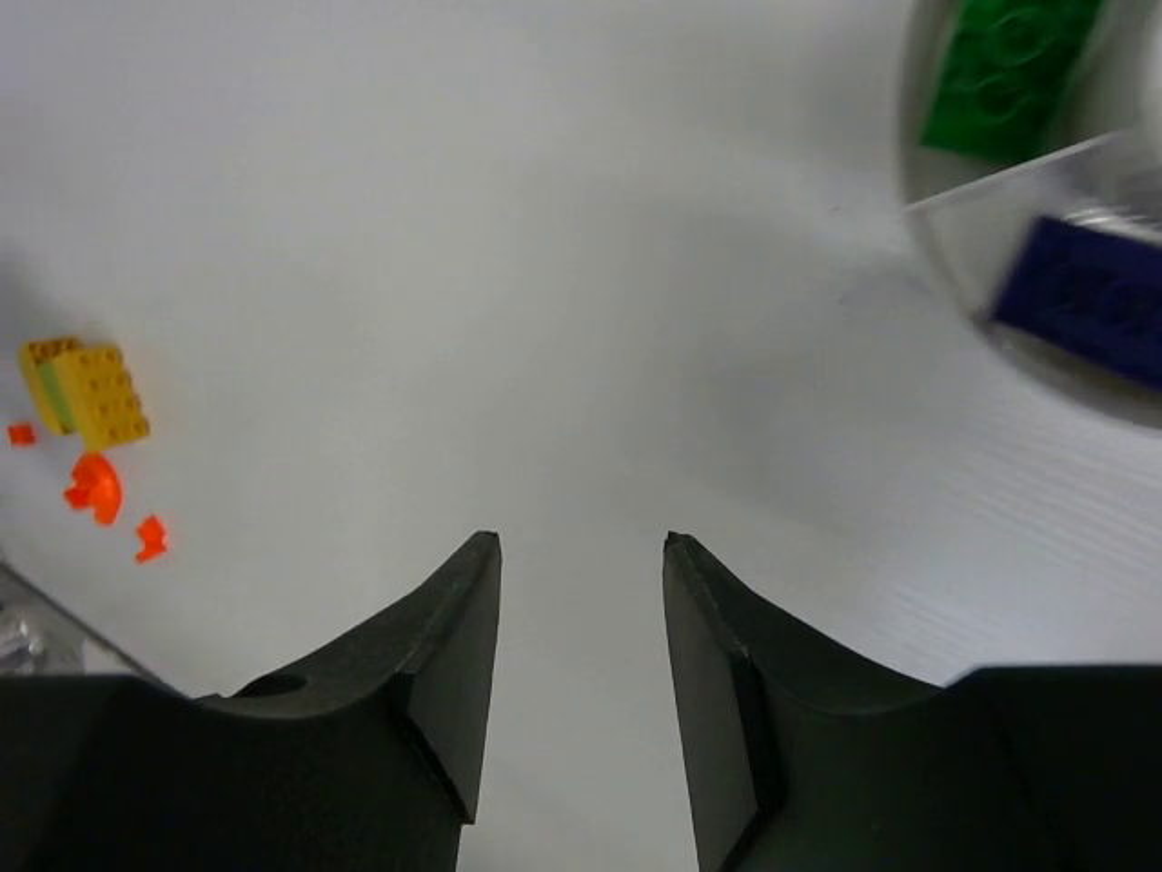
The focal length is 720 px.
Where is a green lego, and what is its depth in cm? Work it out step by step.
Pixel: (1014, 53)
Edges: (948, 51), (1067, 90)
Span in pixels = sqrt((1067 - 948)^2 + (90 - 51)^2) = 125 px
True span: about 3.3 cm
Distance from the camera = focal length * true span / span in pixels = 720 * 3.3 / 125 = 19.0 cm
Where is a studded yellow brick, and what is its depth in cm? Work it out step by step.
Pixel: (95, 380)
Edges: (81, 349), (120, 443)
Span in pixels = sqrt((120 - 81)^2 + (443 - 349)^2) = 102 px
True span: about 6.3 cm
Distance from the camera = focal length * true span / span in pixels = 720 * 6.3 / 102 = 44.5 cm
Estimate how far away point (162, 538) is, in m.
0.497
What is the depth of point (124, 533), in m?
0.518
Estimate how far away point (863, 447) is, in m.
0.272
